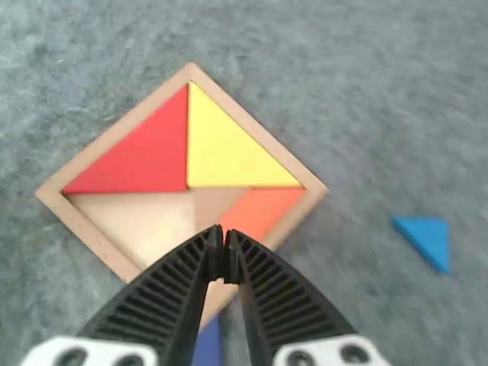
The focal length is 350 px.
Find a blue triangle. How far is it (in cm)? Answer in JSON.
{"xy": [424, 239], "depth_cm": 21.5}
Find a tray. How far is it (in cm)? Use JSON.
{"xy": [146, 217], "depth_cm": 20.5}
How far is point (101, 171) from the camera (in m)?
0.200
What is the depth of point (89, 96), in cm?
21.9
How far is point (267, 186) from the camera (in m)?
0.209
